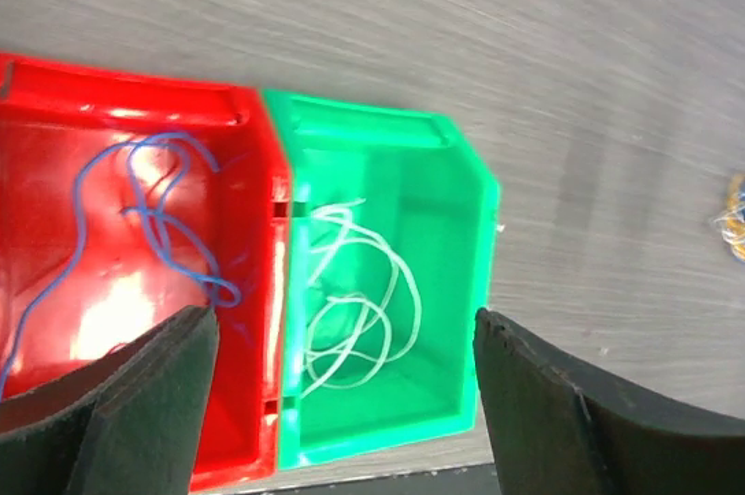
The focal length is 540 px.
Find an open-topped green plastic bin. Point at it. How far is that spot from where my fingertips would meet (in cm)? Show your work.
Where the fingertips would meet: pixel (343, 319), depth ≈ 14.9 cm
Open-topped green plastic bin: pixel (396, 196), depth ≈ 34.6 cm
Forward = object depth - fingertip depth = 34.6 - 14.9 = 19.7 cm
Right of the fingertips ≈ 2.9 cm
Down from the fingertips ≈ -5.5 cm
Straight-line distance = sqrt(forward^2 + right^2 + down^2) = sqrt(19.7^2 + 2.9^2 + (-5.5)^2) = 20.7 cm
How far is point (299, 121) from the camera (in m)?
0.262
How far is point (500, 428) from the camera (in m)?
0.121
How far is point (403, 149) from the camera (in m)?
0.306
